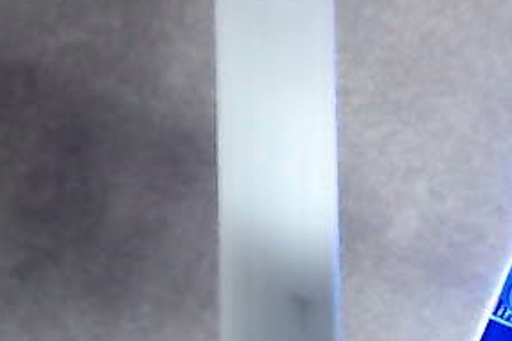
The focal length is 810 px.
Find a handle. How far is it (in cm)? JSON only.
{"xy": [277, 191], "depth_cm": 11.6}
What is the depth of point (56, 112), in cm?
24.8
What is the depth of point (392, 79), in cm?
24.2
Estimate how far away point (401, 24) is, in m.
0.242
